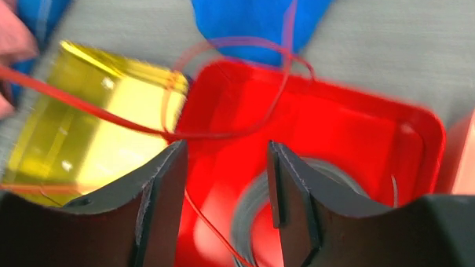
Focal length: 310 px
<question>Looking at this image, which object is farther from the gripper's fingertips: the red tray @ (378, 137) or the gold tin @ (69, 152)?</question>
<answer>The gold tin</answer>
<question>Image-space vertical direction needed to move the red tray @ (378, 137) onto the grey coil @ (253, 199): up or down?</question>
<answer>Down</answer>
<question>For a robot that picked up the grey coil @ (253, 199), which way would it carry it to reach the gold tin @ (69, 152), left or right in the frame?</question>
<answer>Left</answer>
